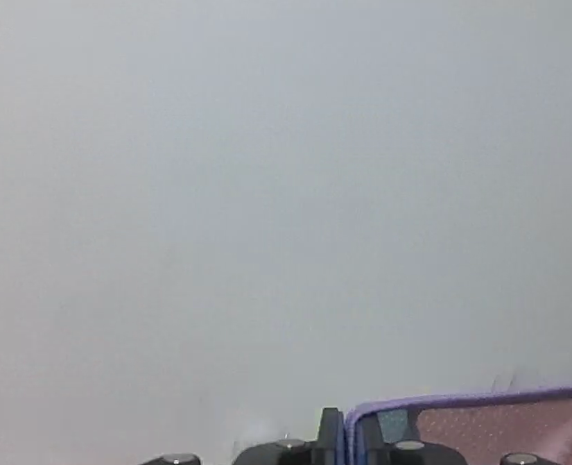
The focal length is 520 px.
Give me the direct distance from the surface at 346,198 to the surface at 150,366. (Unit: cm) 42.5 centimeters
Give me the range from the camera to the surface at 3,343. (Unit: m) 0.796 meters
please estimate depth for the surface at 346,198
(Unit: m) 0.855 meters
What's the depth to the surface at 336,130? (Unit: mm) 866 millimeters
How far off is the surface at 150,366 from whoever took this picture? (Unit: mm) 809 millimeters
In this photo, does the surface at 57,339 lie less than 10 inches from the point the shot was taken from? no
